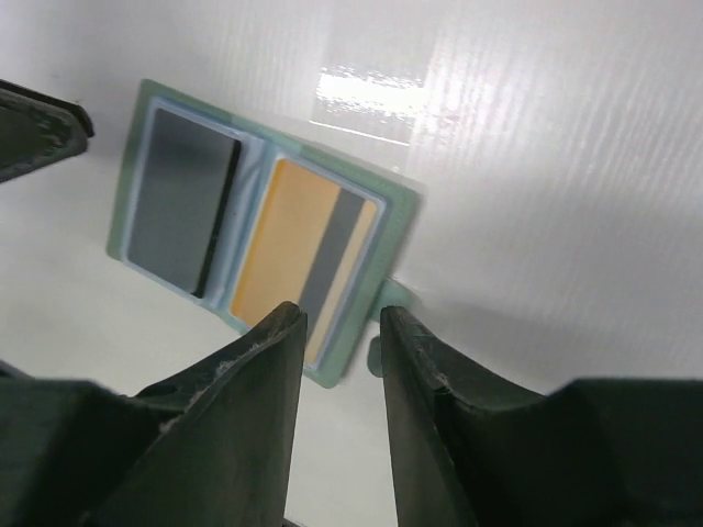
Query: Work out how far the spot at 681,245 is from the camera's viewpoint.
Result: 0.16 m
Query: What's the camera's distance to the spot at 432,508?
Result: 0.07 m
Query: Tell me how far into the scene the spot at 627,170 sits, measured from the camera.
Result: 0.16 m
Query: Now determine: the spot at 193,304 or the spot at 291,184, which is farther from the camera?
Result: The spot at 193,304
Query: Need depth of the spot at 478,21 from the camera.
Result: 0.17 m
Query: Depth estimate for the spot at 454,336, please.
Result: 0.19 m
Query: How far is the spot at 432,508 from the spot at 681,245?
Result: 0.15 m
